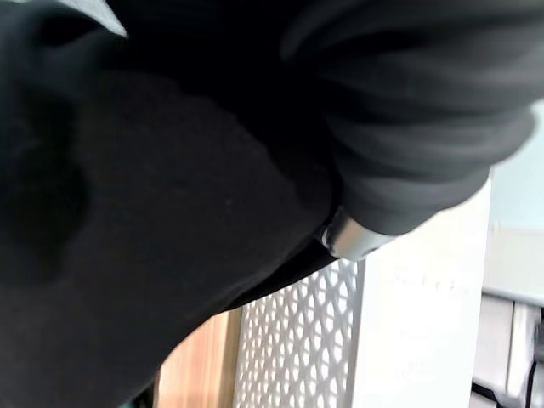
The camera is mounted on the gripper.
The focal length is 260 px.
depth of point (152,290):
7.6 cm
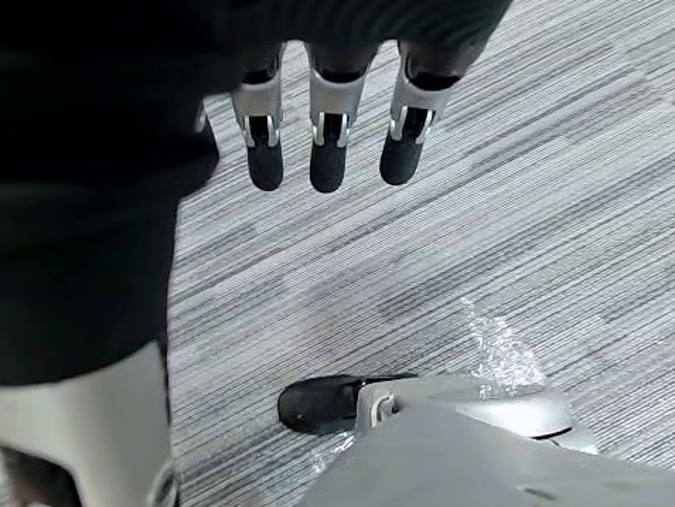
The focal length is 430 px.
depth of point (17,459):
7.4 cm
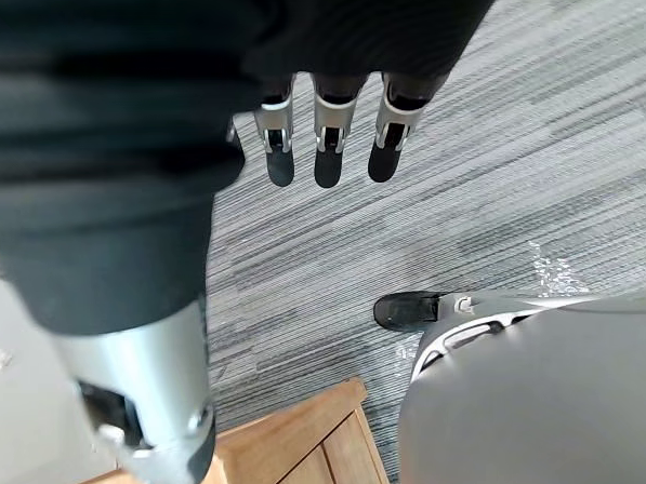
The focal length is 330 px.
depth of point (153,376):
6.5 cm
